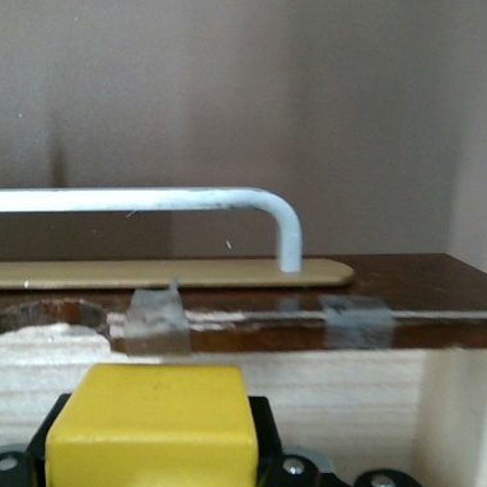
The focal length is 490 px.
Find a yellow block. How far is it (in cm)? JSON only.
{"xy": [151, 445], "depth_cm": 11.5}
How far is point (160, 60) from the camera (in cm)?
30.5
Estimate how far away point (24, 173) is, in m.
0.32
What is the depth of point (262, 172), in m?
0.32
